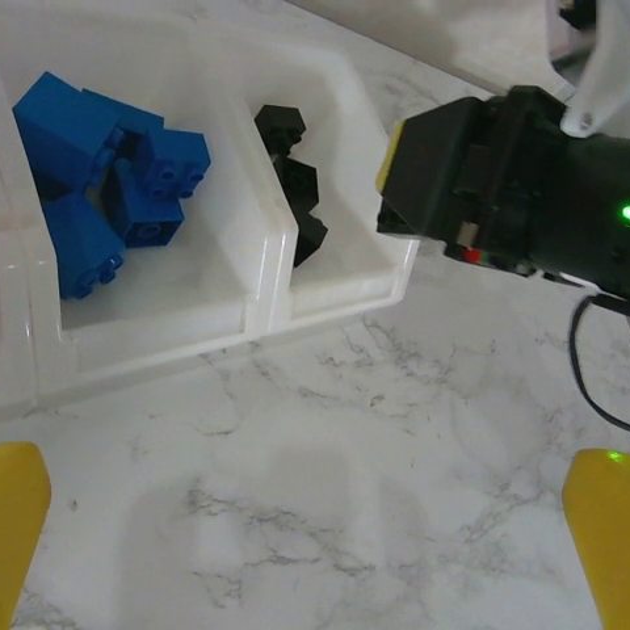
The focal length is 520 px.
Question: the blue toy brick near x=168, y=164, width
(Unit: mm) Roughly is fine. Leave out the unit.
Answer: 42

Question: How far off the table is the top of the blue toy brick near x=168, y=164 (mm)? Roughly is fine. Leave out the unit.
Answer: 67

